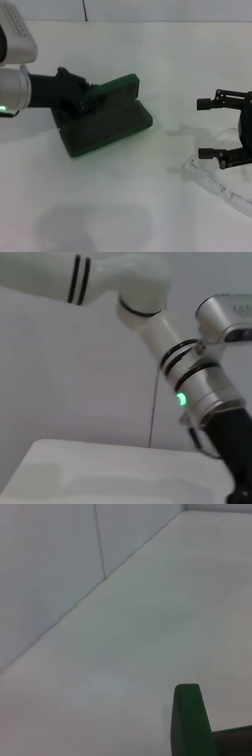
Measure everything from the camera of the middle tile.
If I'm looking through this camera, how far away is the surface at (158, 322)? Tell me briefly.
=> Close to 0.526 metres.
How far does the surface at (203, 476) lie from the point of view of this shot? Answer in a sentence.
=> The camera is 0.713 metres from the surface at (203, 476).
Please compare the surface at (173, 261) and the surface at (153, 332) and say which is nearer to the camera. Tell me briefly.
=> Should be the surface at (153, 332).
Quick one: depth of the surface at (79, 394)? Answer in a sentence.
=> I'd say 0.801 metres.
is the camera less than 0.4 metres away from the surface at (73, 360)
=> no
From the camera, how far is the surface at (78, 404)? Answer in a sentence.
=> The depth is 0.805 metres.
